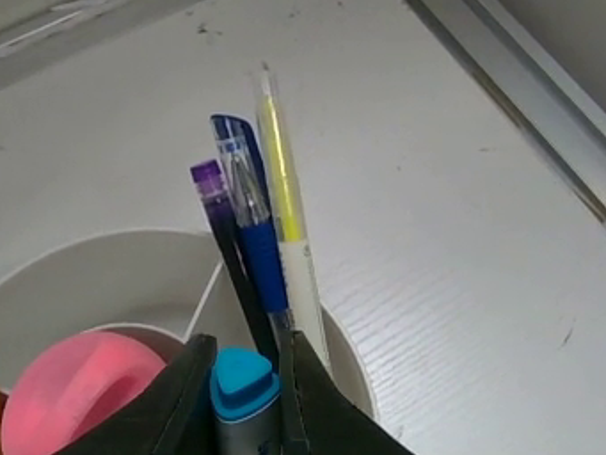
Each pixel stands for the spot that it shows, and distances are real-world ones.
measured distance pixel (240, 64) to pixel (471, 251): 164 mm
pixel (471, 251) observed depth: 346 mm
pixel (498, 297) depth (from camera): 336 mm
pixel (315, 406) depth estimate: 100 mm
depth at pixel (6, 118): 377 mm
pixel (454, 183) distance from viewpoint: 363 mm
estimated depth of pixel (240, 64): 396 mm
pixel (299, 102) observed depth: 385 mm
